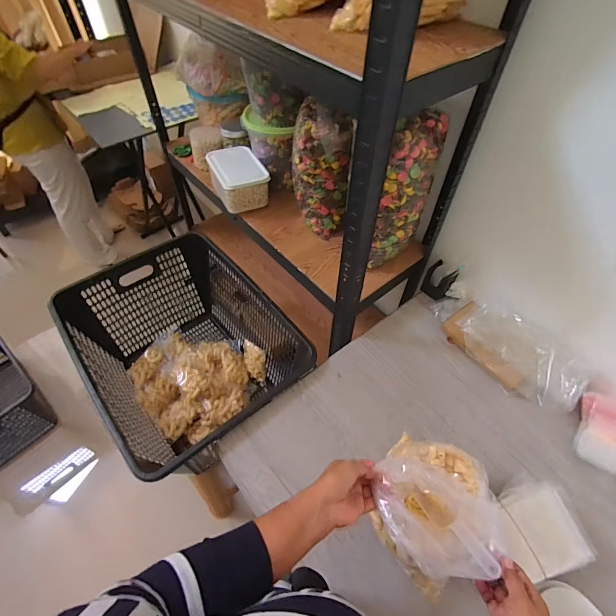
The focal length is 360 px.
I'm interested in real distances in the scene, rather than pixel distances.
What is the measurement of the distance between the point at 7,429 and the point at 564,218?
5.953 feet

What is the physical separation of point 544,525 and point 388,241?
58.7cm

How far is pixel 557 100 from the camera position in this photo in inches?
24.47

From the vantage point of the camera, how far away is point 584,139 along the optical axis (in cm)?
61.8

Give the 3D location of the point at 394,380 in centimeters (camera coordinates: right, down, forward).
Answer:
(19.3, 16.1, 78.8)

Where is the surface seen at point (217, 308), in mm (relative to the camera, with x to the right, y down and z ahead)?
(-310, 3, 1219)

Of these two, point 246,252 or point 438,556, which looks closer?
point 438,556

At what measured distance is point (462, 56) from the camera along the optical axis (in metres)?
0.484

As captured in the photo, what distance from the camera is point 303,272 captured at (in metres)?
0.864

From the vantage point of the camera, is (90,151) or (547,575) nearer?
(547,575)

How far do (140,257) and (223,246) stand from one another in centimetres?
35.4

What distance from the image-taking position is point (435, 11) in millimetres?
504

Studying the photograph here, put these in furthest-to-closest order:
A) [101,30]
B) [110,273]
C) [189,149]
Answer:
1. [101,30]
2. [189,149]
3. [110,273]

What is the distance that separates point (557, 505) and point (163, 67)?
6.079 ft

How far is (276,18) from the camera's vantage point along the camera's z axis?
22.43 inches

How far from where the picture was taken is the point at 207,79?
947 millimetres

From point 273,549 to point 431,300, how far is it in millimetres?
693

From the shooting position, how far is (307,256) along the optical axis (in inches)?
35.57

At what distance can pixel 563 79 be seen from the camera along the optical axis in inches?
23.64

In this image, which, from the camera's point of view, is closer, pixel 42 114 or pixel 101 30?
pixel 42 114

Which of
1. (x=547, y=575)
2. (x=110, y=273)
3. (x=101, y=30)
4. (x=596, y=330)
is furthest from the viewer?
(x=101, y=30)

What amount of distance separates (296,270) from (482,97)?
503 millimetres

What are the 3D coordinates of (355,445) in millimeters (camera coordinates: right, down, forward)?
(94, 274, 708)
